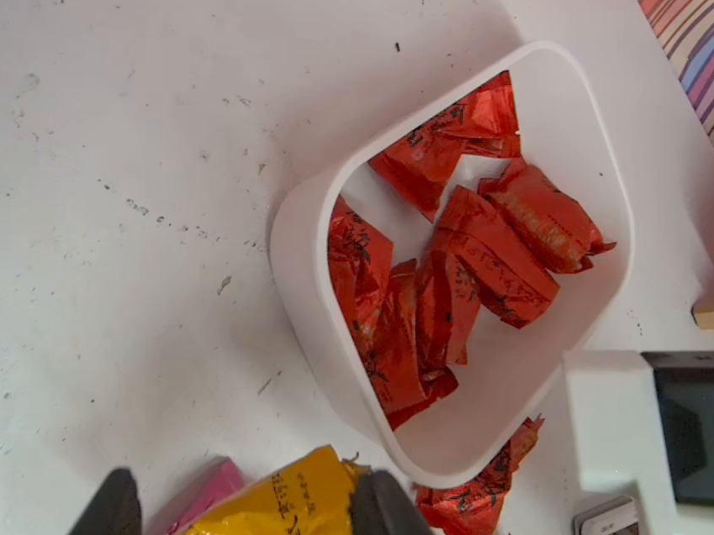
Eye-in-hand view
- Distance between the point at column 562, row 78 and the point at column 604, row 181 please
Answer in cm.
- 7.1 cm
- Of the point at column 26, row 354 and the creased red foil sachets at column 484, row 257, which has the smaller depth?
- the point at column 26, row 354
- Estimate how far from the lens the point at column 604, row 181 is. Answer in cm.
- 40.8 cm
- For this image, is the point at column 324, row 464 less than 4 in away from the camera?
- no
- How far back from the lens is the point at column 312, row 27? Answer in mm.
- 322 mm
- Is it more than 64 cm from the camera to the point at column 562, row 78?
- no
